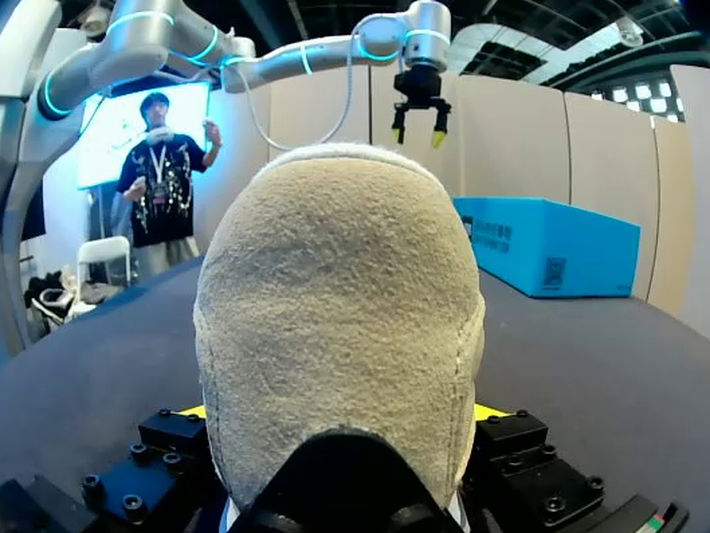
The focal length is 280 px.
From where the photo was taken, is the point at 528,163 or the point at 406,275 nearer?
the point at 406,275

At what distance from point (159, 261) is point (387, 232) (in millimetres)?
1677

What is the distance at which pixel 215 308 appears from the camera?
0.064 metres

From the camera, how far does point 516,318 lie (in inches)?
10.98

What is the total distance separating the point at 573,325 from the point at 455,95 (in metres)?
1.920

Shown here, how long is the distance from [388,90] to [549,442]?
181.1cm

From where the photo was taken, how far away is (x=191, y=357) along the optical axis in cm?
19.0

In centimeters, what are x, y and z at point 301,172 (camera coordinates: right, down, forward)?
(-1.3, -2.3, 6.5)

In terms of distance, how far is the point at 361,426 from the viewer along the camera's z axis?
5.3 cm

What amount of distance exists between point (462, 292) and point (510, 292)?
1.221 ft

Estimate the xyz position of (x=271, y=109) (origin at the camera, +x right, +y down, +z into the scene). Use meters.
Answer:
(-0.570, -1.128, 1.723)

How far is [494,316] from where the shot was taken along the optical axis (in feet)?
0.940

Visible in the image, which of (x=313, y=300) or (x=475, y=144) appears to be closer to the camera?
(x=313, y=300)

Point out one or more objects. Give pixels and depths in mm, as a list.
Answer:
- shoe (340, 314): 60 mm

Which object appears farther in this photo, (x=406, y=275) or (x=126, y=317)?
(x=126, y=317)

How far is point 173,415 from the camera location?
0.232 ft

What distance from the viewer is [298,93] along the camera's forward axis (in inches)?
63.62

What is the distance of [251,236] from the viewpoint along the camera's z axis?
64 mm
